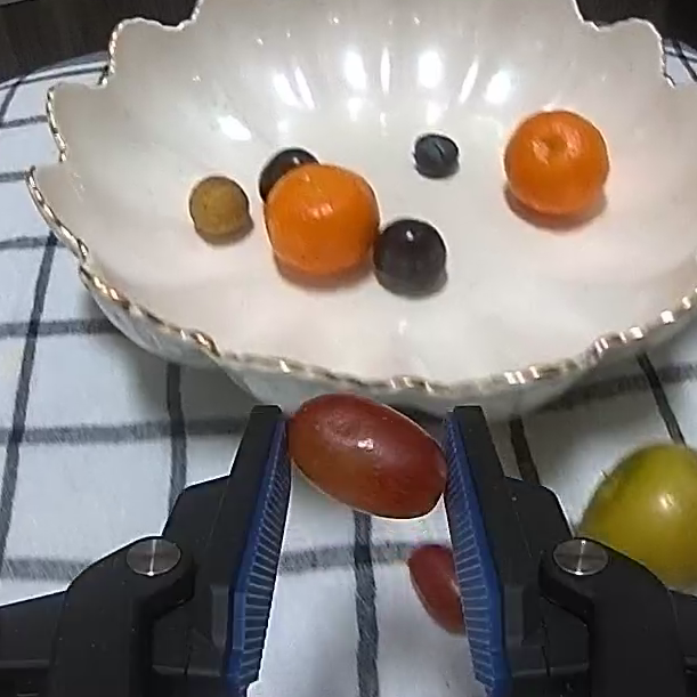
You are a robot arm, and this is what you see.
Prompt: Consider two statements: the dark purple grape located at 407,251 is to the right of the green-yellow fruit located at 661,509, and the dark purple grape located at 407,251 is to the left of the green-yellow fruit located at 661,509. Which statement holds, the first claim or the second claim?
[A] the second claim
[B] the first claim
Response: [A]

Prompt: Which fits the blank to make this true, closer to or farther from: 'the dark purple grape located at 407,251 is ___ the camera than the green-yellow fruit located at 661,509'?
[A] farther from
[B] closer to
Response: [A]

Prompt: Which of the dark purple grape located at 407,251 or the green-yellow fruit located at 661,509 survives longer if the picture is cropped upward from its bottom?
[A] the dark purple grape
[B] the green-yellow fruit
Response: [A]

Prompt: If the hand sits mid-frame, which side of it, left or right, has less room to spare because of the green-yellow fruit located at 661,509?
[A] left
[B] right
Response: [B]

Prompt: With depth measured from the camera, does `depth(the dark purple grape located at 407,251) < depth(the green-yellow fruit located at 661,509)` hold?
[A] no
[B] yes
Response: [A]

